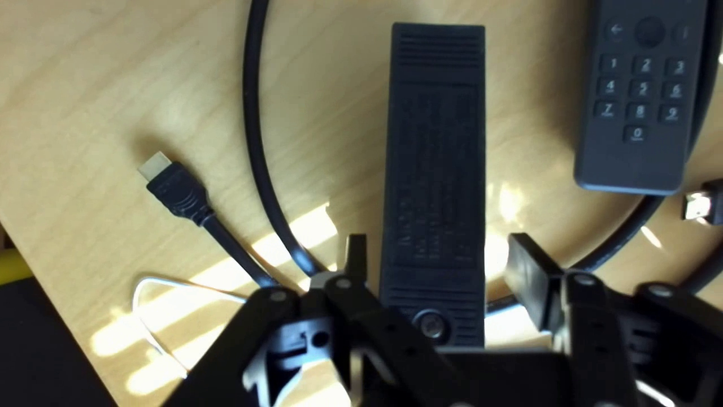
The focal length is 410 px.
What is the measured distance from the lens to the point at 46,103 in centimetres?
21.2

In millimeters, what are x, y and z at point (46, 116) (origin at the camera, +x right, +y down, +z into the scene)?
(-163, -46, 213)

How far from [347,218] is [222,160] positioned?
0.070m

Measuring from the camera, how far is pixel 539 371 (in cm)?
9.0

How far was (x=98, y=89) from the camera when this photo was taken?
210mm

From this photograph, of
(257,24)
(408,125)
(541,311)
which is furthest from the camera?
(257,24)

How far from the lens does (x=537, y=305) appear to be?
0.138m

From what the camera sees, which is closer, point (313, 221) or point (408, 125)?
point (408, 125)

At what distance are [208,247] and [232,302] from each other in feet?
0.104

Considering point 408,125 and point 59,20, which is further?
point 59,20

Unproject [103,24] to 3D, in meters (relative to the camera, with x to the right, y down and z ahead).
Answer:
(-0.131, -0.091, 0.207)

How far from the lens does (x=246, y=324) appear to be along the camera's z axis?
10.3 cm

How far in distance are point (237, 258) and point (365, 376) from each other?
124 millimetres

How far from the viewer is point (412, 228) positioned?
0.494 feet

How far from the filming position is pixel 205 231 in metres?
0.214

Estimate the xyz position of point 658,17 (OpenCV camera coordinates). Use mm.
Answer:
(122, -78, 173)

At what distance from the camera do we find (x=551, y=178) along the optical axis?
20.2 cm

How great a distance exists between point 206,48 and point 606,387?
0.211m

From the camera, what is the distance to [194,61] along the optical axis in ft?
0.679

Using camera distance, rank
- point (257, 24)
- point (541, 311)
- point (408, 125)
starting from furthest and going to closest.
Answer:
point (257, 24), point (408, 125), point (541, 311)

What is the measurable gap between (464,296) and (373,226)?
7.3 cm

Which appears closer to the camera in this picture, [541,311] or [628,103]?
[541,311]

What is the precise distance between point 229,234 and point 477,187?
12.6cm
